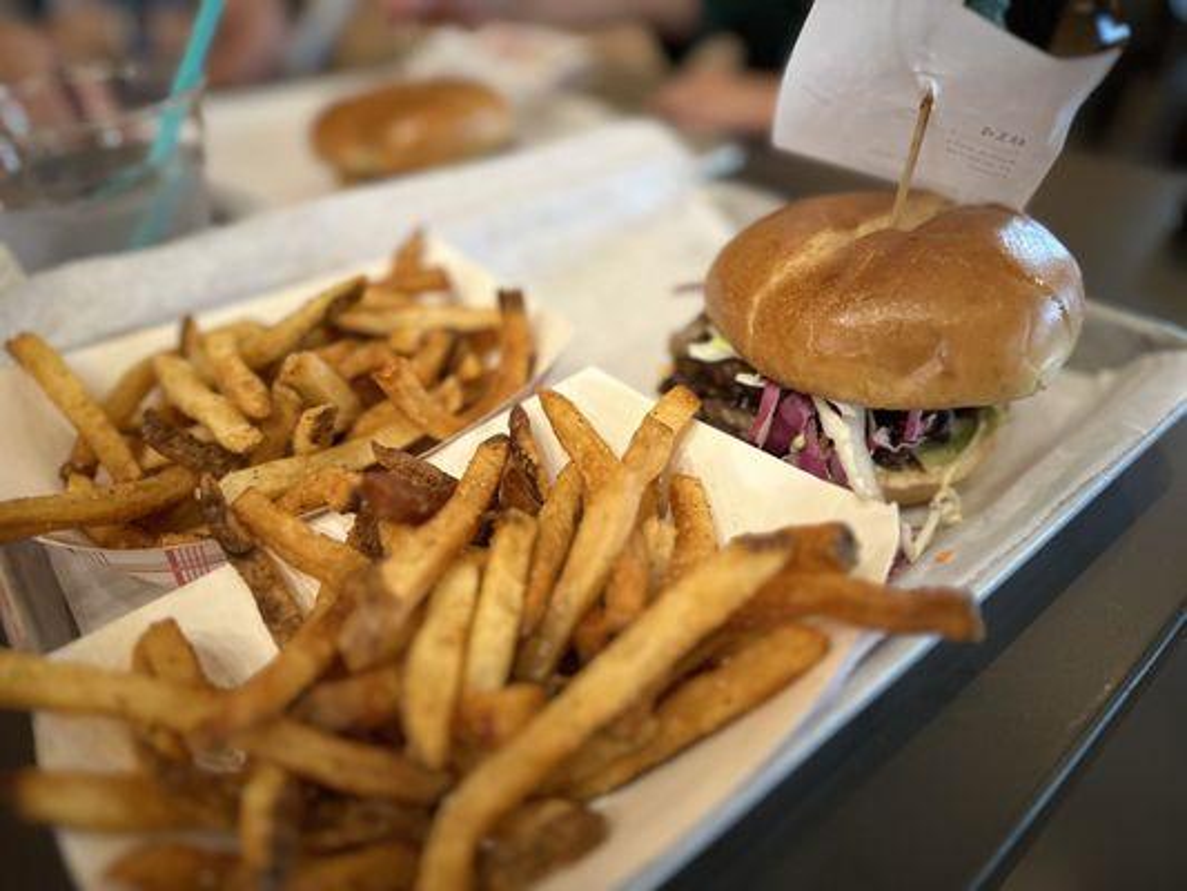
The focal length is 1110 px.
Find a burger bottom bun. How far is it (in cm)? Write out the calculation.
Pixel: (932, 480)
Endpoints: (885, 495), (994, 444)
Span in the image = √((994 − 885)² + (495 − 444)²) = 120 px
Actual span ≈ 3.4 cm
Distance from the camera = focal length × actual span / span in the image = 1110 × 3.4 / 120 = 31.4 cm
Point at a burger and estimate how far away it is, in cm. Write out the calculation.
Pixel: (878, 335)
Endpoints: (673, 370), (1083, 304)
Span in the image = √((1083 − 673)² + (370 − 304)²) = 415 px
Actual span ≈ 11.1 cm
Distance from the camera = focal length × actual span / span in the image = 1110 × 11.1 / 415 = 29.7 cm
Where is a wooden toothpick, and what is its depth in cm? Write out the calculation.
Pixel: (911, 157)
Endpoints: (891, 228), (929, 87)
Span in the image = √((929 − 891)² + (228 − 87)²) = 146 px
Actual span ≈ 4.0 cm
Distance from the camera = focal length × actual span / span in the image = 1110 × 4.0 / 146 = 30.4 cm
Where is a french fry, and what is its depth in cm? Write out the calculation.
Pixel: (709, 705)
Endpoints: (571, 794), (818, 631)
Span in the image = √((818 − 571)² + (794 − 631)²) = 296 px
Actual span ≈ 6.0 cm
Distance from the camera = focal length × actual span / span in the image = 1110 × 6.0 / 296 = 22.5 cm
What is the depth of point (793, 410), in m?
0.315
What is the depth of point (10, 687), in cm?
21.7
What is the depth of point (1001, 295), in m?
0.282
